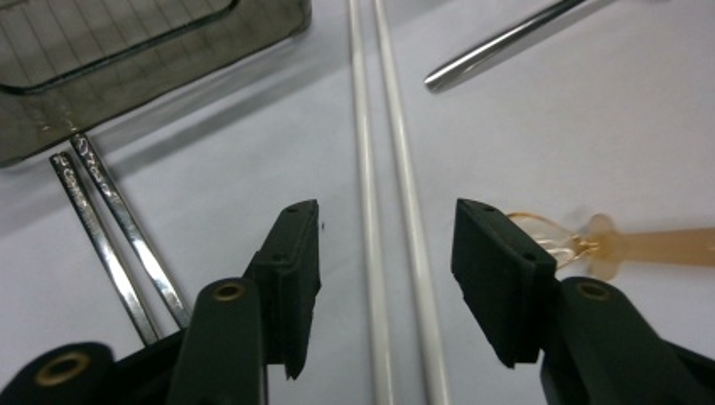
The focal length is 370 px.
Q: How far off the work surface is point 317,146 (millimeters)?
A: 0 millimetres
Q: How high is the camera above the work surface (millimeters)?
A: 151 millimetres
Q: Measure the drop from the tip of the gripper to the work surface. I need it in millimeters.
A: 40 millimetres
